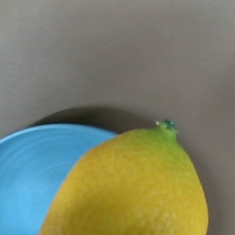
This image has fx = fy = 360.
Not the pixel distance, the real one: how far is the lemon near column 120, row 233 from the point at column 122, row 6? Answer: 17.2 cm
Say how far the blue plate near column 3, row 192 is from the point at column 36, row 79. Answer: 10.3 cm
Give me the range from the camera to the blue plate near column 3, row 192. Answer: 30.3 cm
